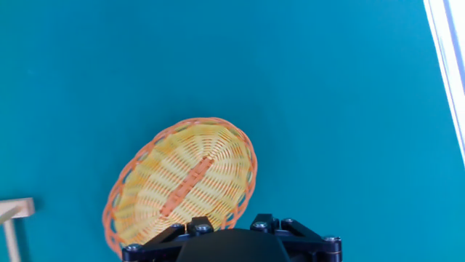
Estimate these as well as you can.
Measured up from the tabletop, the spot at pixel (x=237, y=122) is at 0.000 m.
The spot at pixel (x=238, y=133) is 0.016 m above the tabletop.
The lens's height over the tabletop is 0.422 m.
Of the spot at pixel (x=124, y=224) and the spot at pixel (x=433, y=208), the spot at pixel (x=124, y=224) is higher.
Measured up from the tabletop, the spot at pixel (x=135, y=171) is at 0.020 m.
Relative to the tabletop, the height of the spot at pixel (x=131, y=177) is 0.021 m.
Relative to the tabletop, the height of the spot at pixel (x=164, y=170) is 0.018 m.
